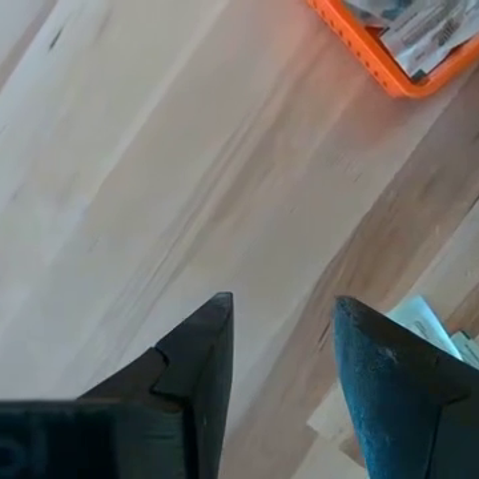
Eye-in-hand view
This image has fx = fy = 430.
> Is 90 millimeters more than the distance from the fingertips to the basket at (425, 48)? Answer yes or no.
No
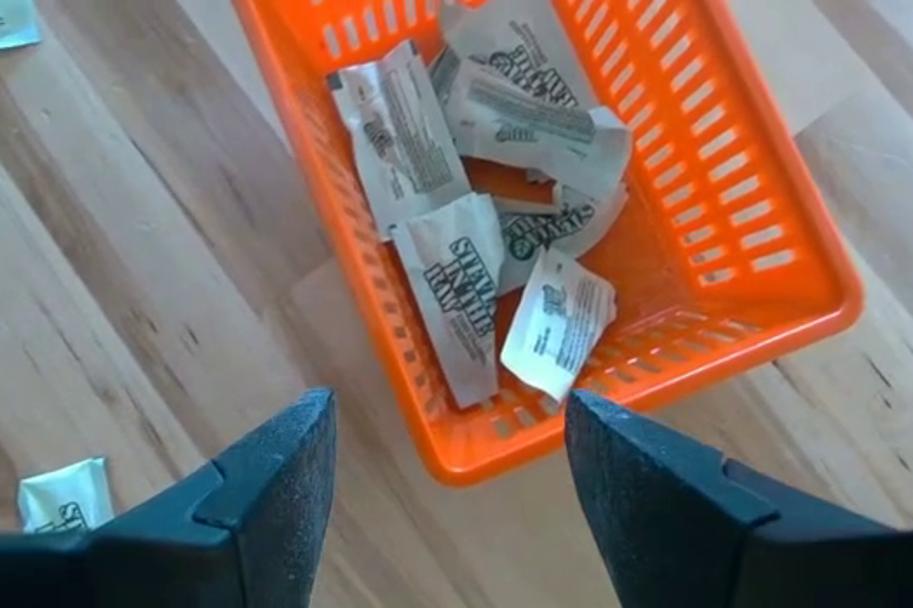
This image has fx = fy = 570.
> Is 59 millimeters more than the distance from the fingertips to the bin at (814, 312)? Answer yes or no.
No
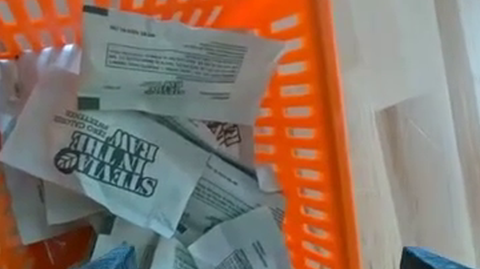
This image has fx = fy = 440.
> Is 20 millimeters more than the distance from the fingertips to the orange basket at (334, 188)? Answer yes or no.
No
